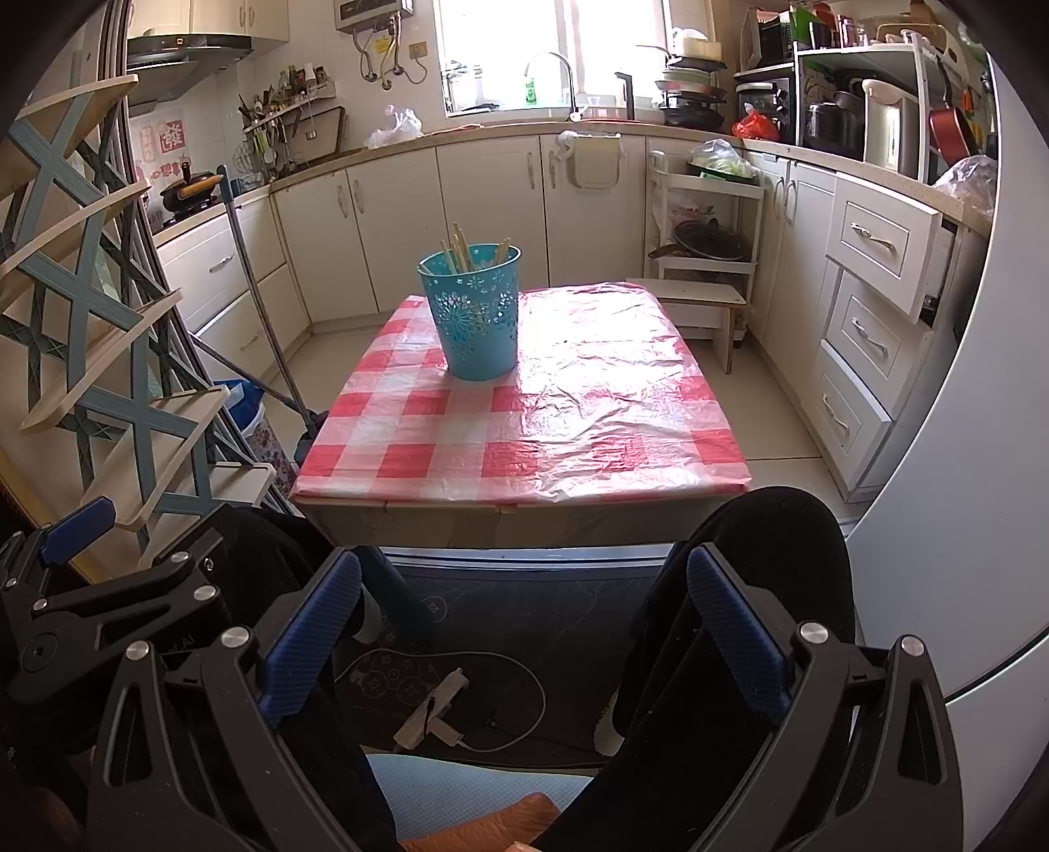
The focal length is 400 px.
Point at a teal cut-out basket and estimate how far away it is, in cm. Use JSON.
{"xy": [471, 306], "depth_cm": 46.1}
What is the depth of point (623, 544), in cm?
43.0
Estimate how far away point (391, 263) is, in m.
1.48
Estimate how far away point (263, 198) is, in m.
1.18
